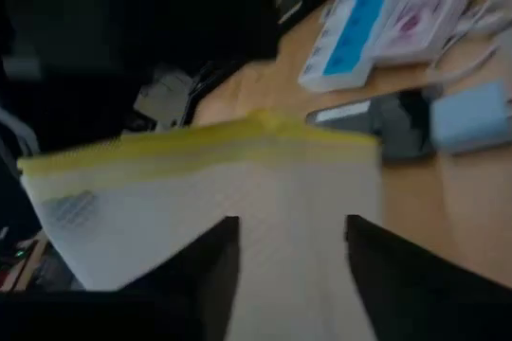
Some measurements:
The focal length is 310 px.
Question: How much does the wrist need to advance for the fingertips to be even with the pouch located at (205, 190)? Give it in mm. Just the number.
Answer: 26

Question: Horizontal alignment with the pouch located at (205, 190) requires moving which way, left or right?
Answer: left

